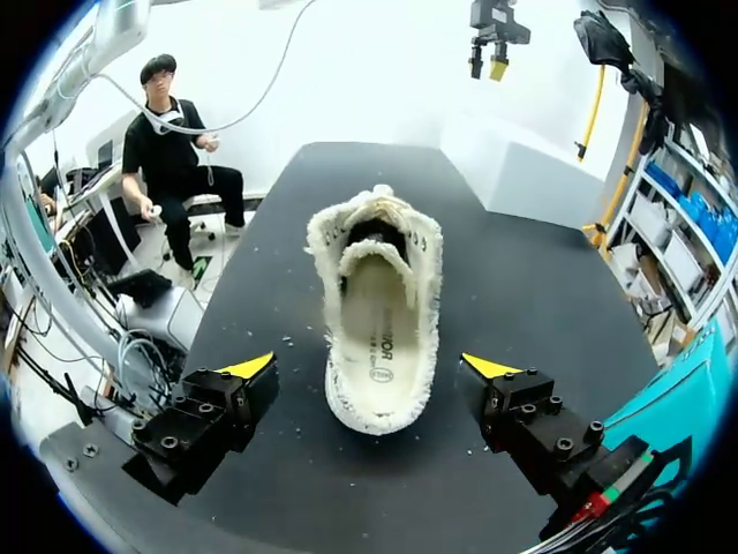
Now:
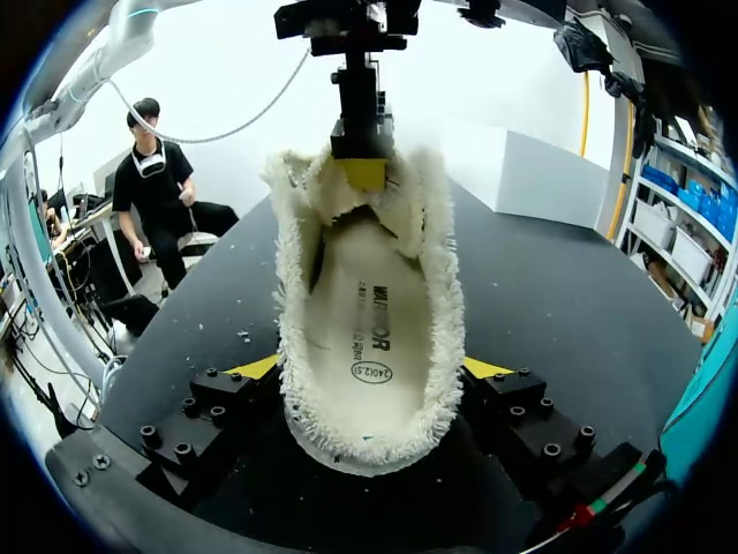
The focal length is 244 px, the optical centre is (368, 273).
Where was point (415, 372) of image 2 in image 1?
[407, 375]
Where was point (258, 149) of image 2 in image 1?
[258, 112]
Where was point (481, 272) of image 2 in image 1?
[464, 283]
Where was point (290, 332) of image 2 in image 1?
[337, 358]
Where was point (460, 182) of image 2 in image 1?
[460, 170]
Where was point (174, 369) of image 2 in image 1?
hidden
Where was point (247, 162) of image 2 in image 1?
[246, 124]
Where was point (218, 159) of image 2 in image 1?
[217, 123]
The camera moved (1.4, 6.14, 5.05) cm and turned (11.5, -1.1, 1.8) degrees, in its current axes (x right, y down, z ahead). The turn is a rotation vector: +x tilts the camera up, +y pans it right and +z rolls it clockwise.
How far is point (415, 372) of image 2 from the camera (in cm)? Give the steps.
Same point in image 1: (407, 375)
Lens distortion: small
Without the rotation = (407, 375) rotated by (-11.5, 1.1, -1.8) degrees = (421, 438)
Disparity in y = 438 - 372 = 66 px
Pixels from centre = 438 - 273 = 165 px
Depth = (focal length × move down - pixels from centre × move ahead) / disparity = (244 × 6.14 - 165 × 5.05) / 66 = (1498.16 - 833.25) / 66 = 664.91 / 66 = 10.1 cm
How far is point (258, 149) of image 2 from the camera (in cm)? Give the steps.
Same point in image 1: (258, 112)
Lens distortion: too large to triangulate
Estimated depth ≈ 129.5 cm
